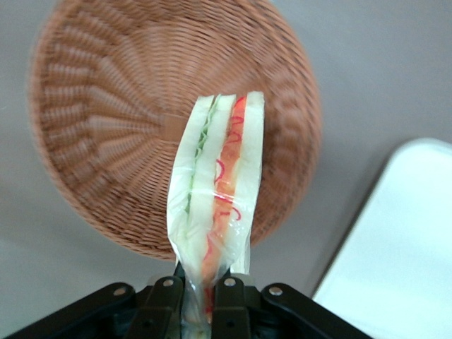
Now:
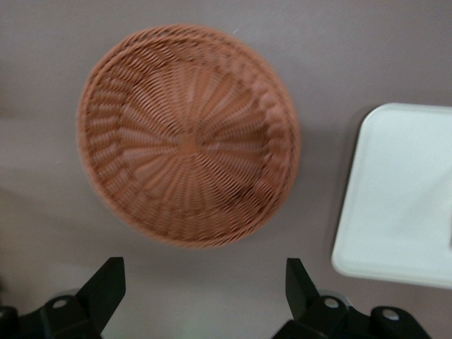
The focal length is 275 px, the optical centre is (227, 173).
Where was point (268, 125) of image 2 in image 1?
[279, 129]
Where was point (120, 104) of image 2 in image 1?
[99, 55]
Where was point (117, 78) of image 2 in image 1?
[102, 17]
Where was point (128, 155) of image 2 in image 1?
[94, 123]
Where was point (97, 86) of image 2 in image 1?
[70, 19]
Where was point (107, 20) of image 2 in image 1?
out of view
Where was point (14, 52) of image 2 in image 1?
out of view
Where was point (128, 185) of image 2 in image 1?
[87, 160]
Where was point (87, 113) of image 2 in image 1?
[49, 52]
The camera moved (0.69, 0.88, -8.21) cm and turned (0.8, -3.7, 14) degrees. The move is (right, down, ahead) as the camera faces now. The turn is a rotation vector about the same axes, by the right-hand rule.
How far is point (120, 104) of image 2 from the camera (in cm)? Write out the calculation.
Same point in image 1: (99, 55)
Lens distortion: small
Without the rotation = (99, 55) rotated by (-0.8, 3.7, -14) degrees = (97, 94)
Shift in x = 97 - 120 = -23 px
Pixels from centre = 97 - 227 = -130 px
Depth = (focal length * move right - pixels from centre * move ahead) / shift = (275 * 0.69 - (-130) * (-8.21)) / (-23) = (189.75 - 1067.3) / (-23) = -877.55 / (-23) = 38.2 cm
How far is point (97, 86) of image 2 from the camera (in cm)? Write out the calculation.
Same point in image 1: (70, 19)
Lens distortion: small
Without the rotation = (70, 19) rotated by (-0.8, 3.7, -14) degrees = (63, 68)
Shift in x = 63 - 97 = -34 px
Pixels from centre = 63 - 227 = -164 px
Depth = (focal length * move right - pixels from centre * move ahead) / shift = (275 * 0.69 - (-164) * (-8.21)) / (-34) = (189.75 - 1346.44) / (-34) = -1156.69 / (-34) = 34.0 cm
